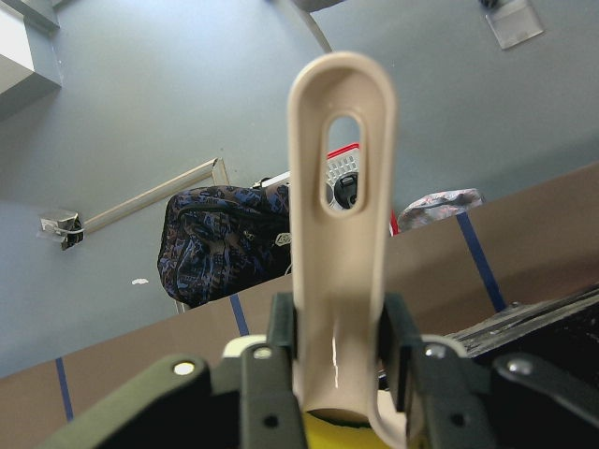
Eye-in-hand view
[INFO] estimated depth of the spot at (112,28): 182 centimeters
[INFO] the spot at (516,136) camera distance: 118 centimeters
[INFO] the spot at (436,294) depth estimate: 39 centimeters
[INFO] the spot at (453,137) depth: 124 centimeters
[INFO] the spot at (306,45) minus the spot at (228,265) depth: 39 centimeters
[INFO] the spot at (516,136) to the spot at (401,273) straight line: 97 centimeters
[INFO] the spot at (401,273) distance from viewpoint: 39 centimeters
